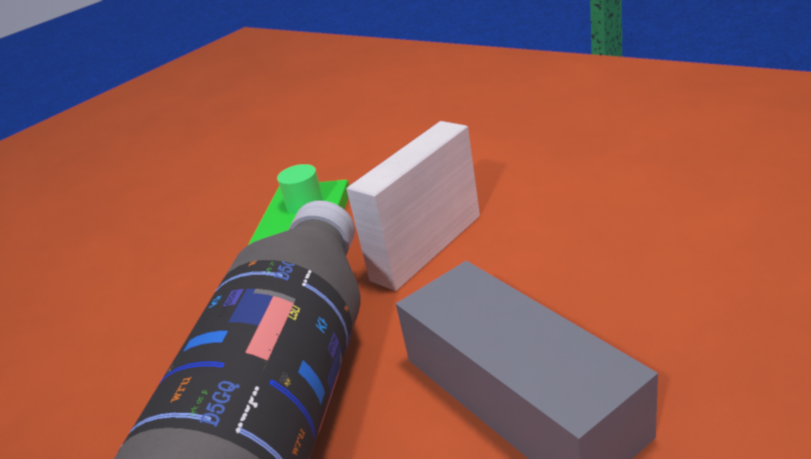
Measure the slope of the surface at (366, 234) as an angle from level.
90°

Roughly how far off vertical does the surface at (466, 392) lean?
0°

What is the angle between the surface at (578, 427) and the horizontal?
0°

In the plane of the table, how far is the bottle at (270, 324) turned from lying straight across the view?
80°

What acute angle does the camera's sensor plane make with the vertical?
33°

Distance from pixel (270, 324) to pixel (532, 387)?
4 inches

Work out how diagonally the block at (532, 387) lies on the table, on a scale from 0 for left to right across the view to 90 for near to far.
53°

